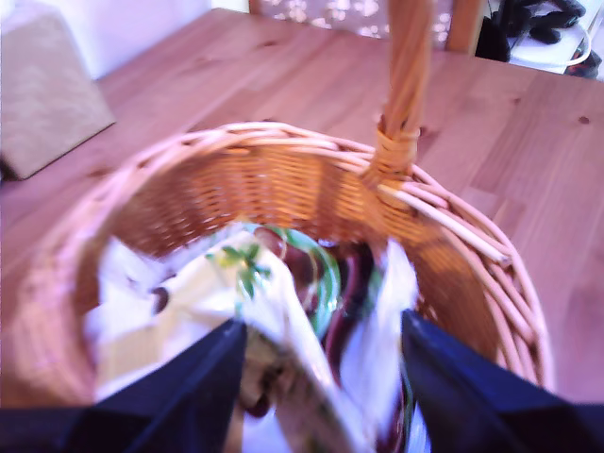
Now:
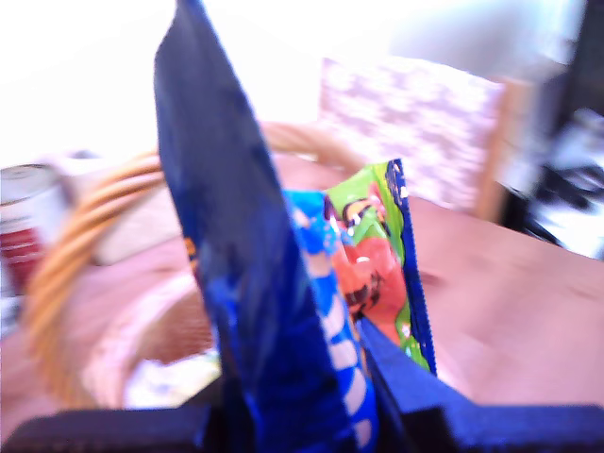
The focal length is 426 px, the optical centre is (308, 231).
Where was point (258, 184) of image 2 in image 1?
moved
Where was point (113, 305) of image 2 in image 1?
[47, 224]
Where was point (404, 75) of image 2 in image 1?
out of view
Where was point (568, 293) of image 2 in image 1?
[571, 121]
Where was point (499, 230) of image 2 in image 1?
[481, 63]
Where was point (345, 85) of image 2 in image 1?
out of view
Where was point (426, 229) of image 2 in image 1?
hidden
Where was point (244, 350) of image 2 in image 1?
on the gripper
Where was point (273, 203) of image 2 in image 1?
moved
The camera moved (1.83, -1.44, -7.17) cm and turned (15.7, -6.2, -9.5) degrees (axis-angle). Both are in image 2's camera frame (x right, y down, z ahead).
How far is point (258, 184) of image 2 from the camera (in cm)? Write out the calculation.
In image 1: it moved, so can't triangulate
Estimated depth ~ 6.9 cm
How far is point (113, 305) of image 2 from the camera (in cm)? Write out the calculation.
In image 1: (47, 224)
Lens distortion: small
With the camera's turn undone = (47, 224) rotated by (-15.7, 6.2, 9.5) degrees = (97, 301)
Parallax in x = 97 - 113 = -16 px
Pixels from centre = 97 - 308 = -211 px
Depth = (focal length * move right - pixels from centre * move ahead) / parallax = (426 * 1.83 - (-211) * (-7.17)) / (-16) = (779.58 - 1512.87) / (-16) = -733.29 / (-16) = 45.8 cm
